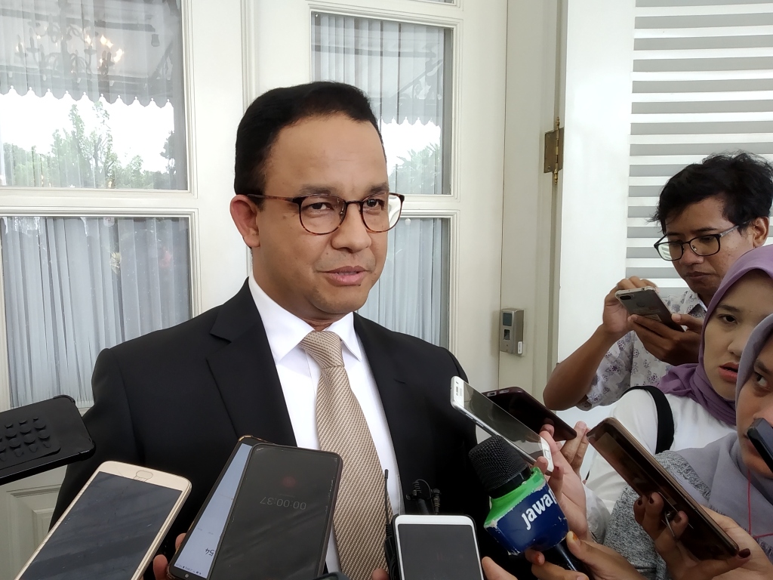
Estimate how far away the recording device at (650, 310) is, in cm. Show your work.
Edge pixels: (615, 292), (684, 331)
Actual span across the line of sight ≈ 14.5 cm
Span in the image = √((684 − 615)² + (331 − 292)²) = 79 px
Focal length ≈ 580 px
Depth = focal length × actual span ÷ span in the image = 580 × 14.5 ÷ 79 = 106.5 cm
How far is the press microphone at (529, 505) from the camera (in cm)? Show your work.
Edge pixels: (473, 448), (590, 575)
Actual span across the line of sight ≈ 18.1 cm
Span in the image = √((590 − 473)² + (575 − 448)²) = 173 px
Depth = focal length × actual span ÷ span in the image = 580 × 18.1 ÷ 173 = 60.7 cm
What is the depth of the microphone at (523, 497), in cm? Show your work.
Edge pixels: (472, 448), (590, 575)
Actual span across the line of sight ≈ 18.1 cm
Span in the image = √((590 − 472)² + (575 − 448)²) = 173 px
Depth = focal length × actual span ÷ span in the image = 580 × 18.1 ÷ 173 = 60.7 cm
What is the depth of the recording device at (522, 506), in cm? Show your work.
Edge pixels: (472, 449), (590, 575)
Actual span across the line of sight ≈ 18.2 cm
Span in the image = √((590 − 472)² + (575 − 449)²) = 173 px
Depth = focal length × actual span ÷ span in the image = 580 × 18.2 ÷ 173 = 61.0 cm
